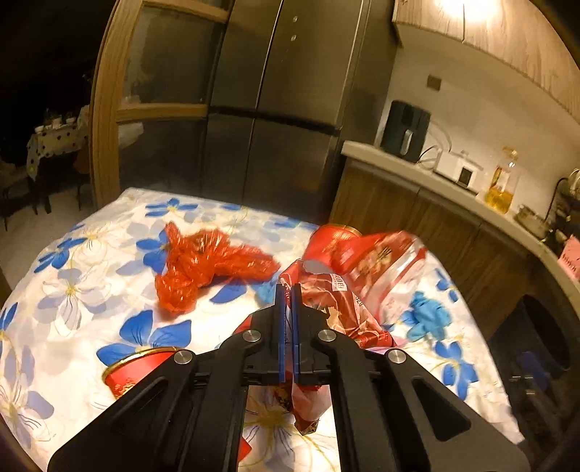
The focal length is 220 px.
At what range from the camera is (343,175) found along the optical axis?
0.884 meters

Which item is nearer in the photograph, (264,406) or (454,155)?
(264,406)

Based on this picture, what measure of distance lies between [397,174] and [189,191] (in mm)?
1148

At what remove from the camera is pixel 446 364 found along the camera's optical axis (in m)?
0.200

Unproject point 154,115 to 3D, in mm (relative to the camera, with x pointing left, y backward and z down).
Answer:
(630, -800, -575)

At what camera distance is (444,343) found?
0.236m

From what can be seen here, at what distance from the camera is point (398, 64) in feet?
3.107

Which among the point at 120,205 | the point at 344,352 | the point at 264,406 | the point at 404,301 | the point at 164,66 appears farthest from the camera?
the point at 164,66

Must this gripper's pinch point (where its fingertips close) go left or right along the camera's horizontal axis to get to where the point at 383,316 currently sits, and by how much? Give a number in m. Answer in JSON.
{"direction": "right", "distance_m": 0.105}

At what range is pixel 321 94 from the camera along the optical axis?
0.672 m

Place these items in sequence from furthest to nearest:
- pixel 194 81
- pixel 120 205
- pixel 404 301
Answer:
pixel 194 81
pixel 120 205
pixel 404 301

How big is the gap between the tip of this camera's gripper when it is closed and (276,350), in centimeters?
5.7

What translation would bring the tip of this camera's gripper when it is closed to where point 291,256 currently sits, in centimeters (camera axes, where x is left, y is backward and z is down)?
(-0.5, -20.3, -0.6)

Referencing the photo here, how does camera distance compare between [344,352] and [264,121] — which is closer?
[344,352]

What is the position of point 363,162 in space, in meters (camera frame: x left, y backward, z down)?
(-0.297, -0.815, -0.297)

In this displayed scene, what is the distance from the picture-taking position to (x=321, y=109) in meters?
0.697

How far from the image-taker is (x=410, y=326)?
0.249 meters

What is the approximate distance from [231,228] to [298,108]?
609mm

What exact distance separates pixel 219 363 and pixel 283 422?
0.131 meters

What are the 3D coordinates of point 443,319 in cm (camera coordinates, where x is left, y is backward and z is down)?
(-20.7, -23.1, 10.9)

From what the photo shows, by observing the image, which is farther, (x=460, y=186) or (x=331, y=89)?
(x=460, y=186)

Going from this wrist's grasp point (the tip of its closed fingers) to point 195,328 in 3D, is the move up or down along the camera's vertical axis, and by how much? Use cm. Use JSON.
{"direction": "down", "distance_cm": 5.4}

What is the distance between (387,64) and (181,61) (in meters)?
1.098

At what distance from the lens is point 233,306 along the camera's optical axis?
0.759 ft

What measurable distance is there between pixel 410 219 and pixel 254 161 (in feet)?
2.278

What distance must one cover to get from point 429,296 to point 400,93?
126.6 cm

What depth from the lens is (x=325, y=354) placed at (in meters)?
0.072
